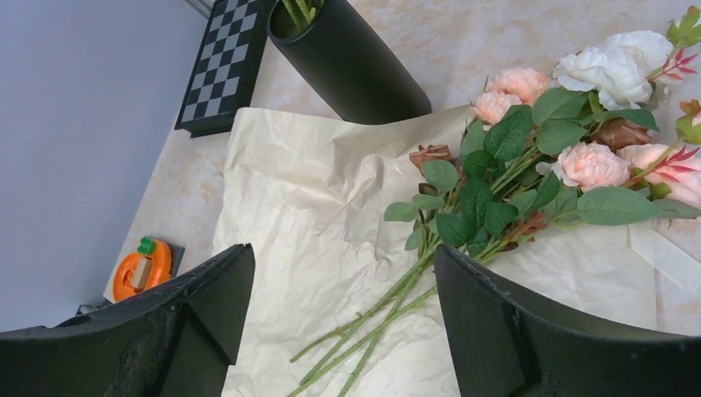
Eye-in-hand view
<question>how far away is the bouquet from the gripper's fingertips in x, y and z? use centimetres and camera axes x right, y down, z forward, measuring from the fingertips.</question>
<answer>(18.3, -5.0, 15.4)</answer>
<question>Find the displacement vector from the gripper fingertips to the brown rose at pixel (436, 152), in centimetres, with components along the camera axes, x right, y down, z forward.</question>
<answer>(10.0, -7.4, 24.9)</answer>
